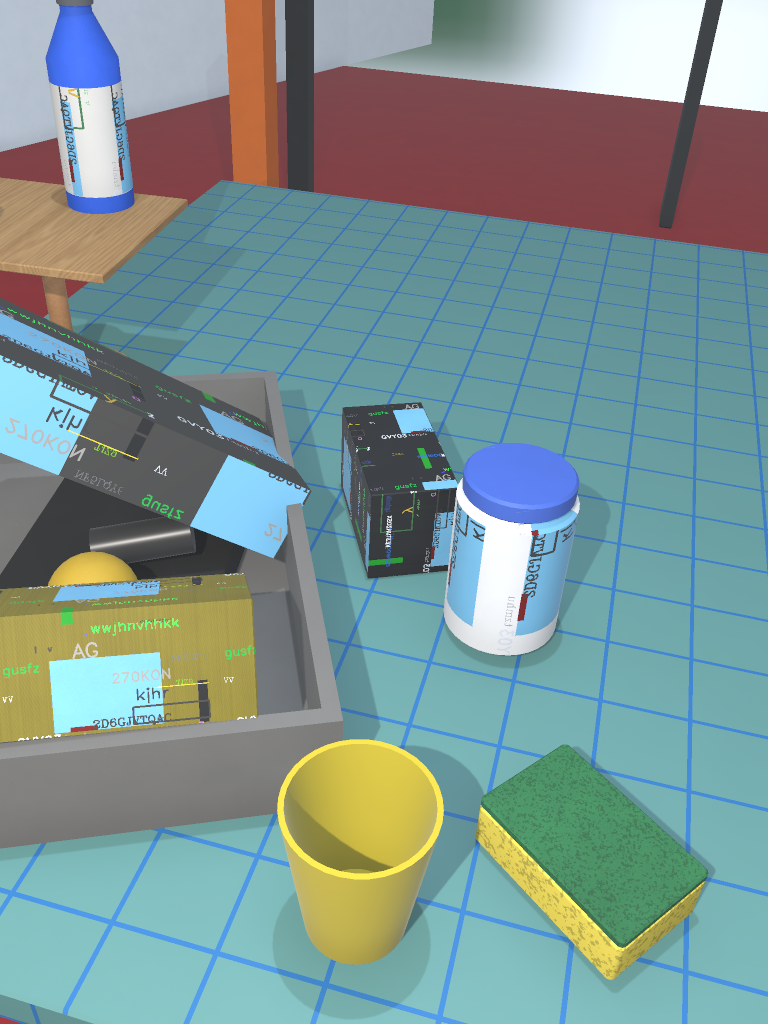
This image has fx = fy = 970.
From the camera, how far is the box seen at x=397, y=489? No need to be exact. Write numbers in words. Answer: twenty-eight inches
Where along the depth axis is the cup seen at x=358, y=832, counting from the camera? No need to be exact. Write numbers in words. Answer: twenty-one inches
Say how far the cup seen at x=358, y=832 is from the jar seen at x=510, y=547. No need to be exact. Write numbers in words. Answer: eight inches
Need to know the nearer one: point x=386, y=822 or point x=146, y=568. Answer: point x=386, y=822
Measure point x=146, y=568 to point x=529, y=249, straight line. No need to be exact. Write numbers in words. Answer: thirty-two inches
